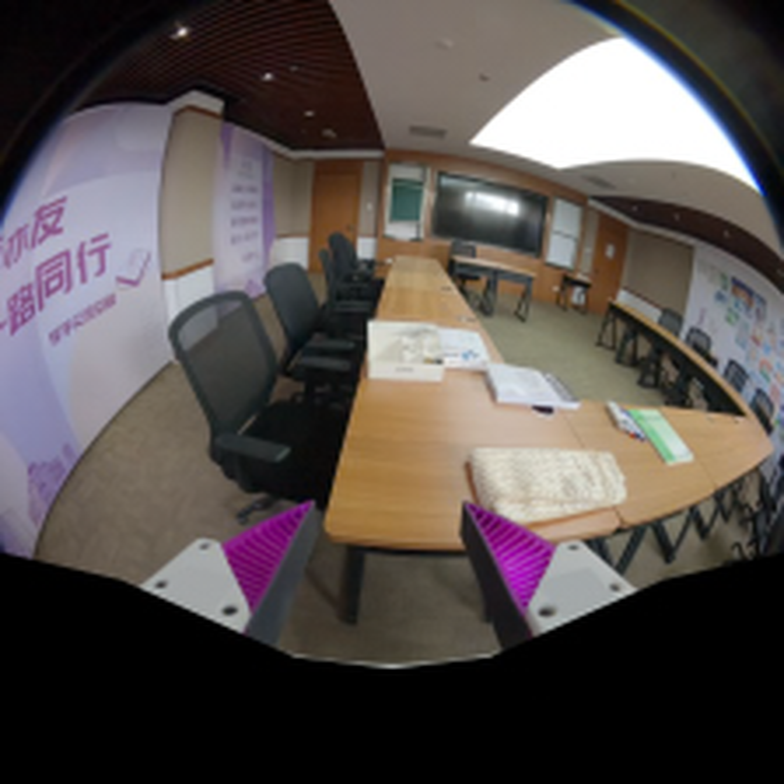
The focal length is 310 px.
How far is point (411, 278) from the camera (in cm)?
220.0
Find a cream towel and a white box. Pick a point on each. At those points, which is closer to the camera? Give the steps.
Cream towel: pixel (519, 484), depth ≈ 51.5 cm
White box: pixel (397, 348), depth ≈ 91.8 cm
Depths: 51.5 < 91.8
Closer to the camera: cream towel
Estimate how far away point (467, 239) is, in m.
5.266
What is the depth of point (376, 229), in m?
5.339
